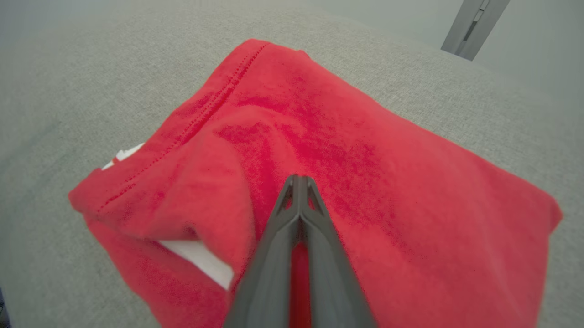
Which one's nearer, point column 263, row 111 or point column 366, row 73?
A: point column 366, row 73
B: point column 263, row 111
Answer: B
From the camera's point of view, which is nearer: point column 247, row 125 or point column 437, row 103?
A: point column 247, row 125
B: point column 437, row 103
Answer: A
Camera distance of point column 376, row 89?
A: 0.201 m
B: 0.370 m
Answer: A
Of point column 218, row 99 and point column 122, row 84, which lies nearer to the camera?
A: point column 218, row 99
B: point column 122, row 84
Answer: A
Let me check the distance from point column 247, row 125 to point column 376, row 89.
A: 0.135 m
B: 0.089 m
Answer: A
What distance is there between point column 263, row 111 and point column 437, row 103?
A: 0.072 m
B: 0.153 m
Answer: B
